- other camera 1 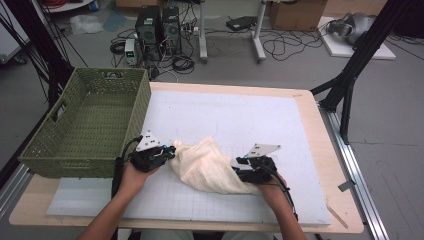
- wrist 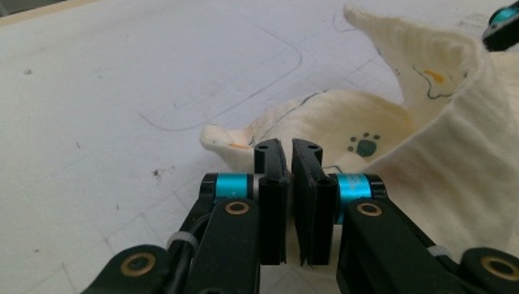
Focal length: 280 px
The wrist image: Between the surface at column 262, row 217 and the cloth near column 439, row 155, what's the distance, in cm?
6.5 cm
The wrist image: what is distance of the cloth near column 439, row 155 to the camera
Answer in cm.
9.6 cm
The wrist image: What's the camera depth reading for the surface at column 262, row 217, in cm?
8.1 cm
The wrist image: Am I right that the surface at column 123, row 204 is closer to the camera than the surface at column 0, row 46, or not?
yes
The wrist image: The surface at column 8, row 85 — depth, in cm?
21.2 cm
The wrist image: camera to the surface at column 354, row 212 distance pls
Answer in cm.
7.1 cm
